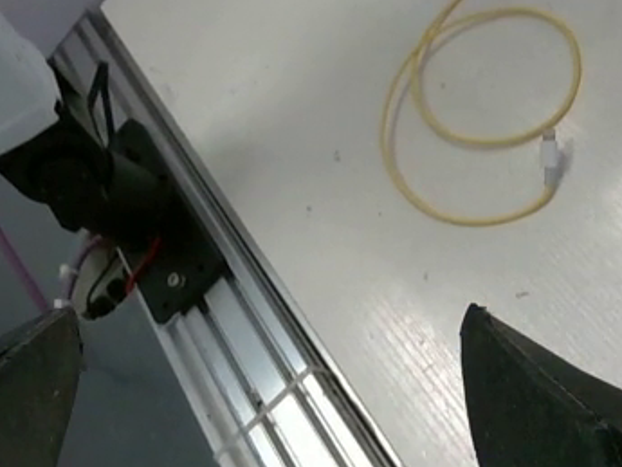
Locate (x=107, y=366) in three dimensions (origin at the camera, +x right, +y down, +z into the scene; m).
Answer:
(-0.158, 0.103, 0.543)

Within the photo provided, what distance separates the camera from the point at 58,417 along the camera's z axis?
0.441 ft

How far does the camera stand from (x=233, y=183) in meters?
0.534

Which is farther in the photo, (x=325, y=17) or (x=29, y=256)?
(x=29, y=256)

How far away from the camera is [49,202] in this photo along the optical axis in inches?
18.69

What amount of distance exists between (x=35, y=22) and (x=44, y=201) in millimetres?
337

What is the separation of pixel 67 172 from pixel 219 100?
0.158 meters

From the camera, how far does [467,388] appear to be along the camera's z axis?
0.465 feet

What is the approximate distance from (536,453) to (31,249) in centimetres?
62.9

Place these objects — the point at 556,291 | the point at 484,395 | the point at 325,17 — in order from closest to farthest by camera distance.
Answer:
the point at 484,395
the point at 556,291
the point at 325,17

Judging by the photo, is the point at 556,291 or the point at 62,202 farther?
the point at 62,202

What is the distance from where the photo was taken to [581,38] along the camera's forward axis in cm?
40.8

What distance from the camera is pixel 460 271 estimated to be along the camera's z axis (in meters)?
0.403

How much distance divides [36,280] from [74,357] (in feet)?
1.731

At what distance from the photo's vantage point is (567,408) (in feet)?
0.299

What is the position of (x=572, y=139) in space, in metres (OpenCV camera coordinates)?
(0.143, -0.051, 0.391)

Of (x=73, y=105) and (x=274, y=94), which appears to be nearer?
(x=73, y=105)

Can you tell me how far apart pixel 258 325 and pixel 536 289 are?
0.187 metres

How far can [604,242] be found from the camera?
36.2cm

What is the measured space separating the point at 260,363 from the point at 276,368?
0.014 metres

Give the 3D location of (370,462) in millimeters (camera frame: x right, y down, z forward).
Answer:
(33, 128, 395)

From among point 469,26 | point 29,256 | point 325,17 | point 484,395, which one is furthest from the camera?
point 29,256

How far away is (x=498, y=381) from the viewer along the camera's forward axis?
0.120 meters
